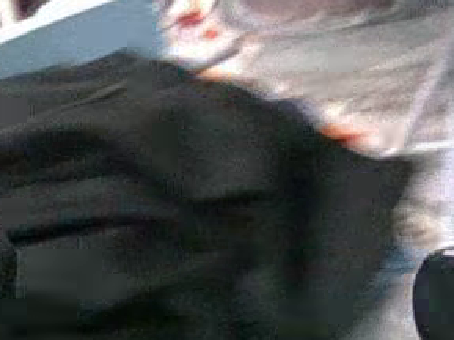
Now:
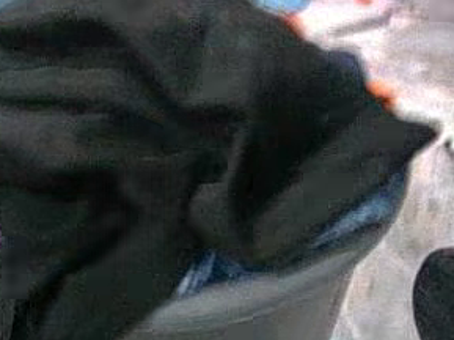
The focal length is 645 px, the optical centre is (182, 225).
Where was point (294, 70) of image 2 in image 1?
[279, 135]
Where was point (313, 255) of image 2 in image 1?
[359, 314]
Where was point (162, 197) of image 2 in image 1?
[208, 299]
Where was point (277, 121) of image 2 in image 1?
[285, 191]
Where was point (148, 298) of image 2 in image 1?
out of view
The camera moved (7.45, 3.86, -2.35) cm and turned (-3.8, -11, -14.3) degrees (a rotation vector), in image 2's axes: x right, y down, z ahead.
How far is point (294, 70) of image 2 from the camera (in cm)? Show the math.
Same point in image 1: (279, 135)
Lens distortion: small
With the camera's turn undone = (279, 135) rotated by (3.8, 11, 14.3) degrees = (438, 130)
Shift in x = 438 - 294 = 144 px
Pixels from centre = 438 - 182 = 256 px
Depth = (focal length * move right - pixels from centre * move ahead) / shift = (645 * 7.45 - 256 * (-2.35)) / 144 = (4805.25 - (-601.6)) / 144 = 5406.85 / 144 = 37.5 cm
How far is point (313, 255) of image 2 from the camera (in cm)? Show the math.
Same point in image 1: (359, 314)
Lens distortion: small
With the camera's turn undone = (359, 314) rotated by (3.8, 11, 14.3) degrees = (473, 335)
Shift in x = 473 - 313 = 160 px
Pixels from centre = 473 - 182 = 291 px
Depth = (focal length * move right - pixels from centre * move ahead) / shift = (645 * 7.45 - 291 * (-2.35)) / 160 = (4805.25 - (-683.85)) / 160 = 5489.1 / 160 = 34.3 cm
